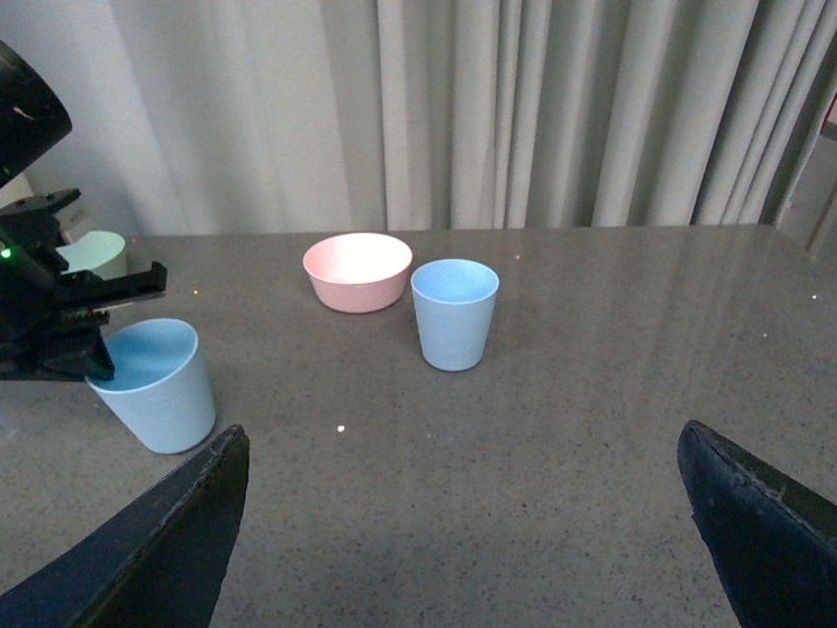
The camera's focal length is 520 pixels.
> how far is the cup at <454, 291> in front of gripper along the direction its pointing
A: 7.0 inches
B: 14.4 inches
B
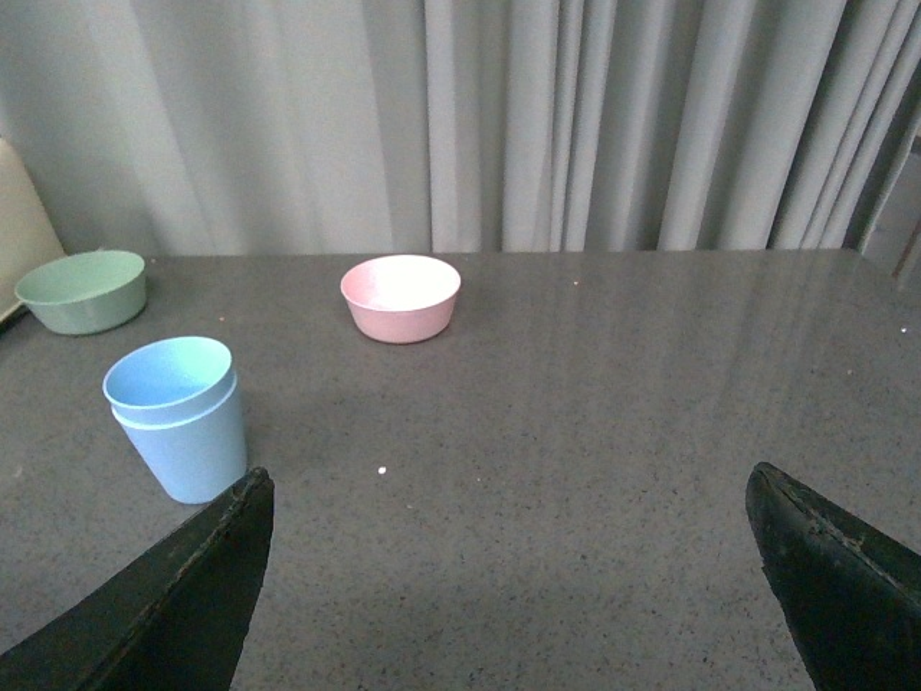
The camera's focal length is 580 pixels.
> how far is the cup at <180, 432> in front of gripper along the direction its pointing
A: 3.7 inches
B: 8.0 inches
B
